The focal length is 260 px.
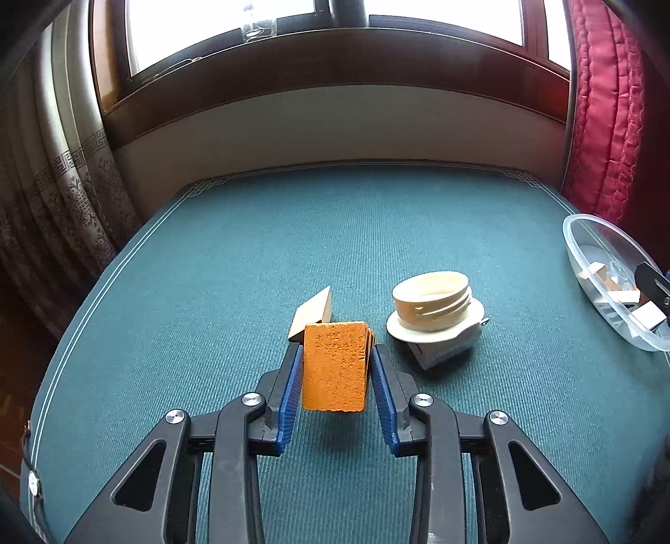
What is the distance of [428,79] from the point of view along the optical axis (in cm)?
32.6

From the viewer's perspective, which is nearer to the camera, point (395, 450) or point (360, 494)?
point (395, 450)

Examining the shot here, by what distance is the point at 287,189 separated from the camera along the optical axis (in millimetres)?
374

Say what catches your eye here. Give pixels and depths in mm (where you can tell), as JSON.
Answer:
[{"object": "patterned curtain", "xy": [55, 196]}, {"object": "plain wooden wedge", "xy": [312, 311], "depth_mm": 171}, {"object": "orange block", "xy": [334, 366], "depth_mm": 114}, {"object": "white adapter", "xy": [448, 347], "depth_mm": 141}]

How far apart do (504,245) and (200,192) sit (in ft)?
1.645

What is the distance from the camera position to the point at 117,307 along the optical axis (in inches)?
8.47

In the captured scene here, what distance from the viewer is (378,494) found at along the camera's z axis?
0.100 metres

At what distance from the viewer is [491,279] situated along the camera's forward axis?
203mm

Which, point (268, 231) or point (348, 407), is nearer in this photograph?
point (348, 407)

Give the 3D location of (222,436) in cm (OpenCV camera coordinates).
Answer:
(-3.2, 4.3, 5.8)

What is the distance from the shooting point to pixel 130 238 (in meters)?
0.522

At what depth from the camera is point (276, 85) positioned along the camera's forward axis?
350mm

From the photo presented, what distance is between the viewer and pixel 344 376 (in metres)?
0.112

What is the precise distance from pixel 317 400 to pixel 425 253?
7.02 inches

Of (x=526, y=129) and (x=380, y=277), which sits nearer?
(x=380, y=277)

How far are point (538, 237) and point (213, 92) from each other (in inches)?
22.93

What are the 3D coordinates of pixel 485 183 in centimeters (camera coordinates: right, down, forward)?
(25.7, -17.2, 36.3)

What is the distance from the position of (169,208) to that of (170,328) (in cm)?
31.9
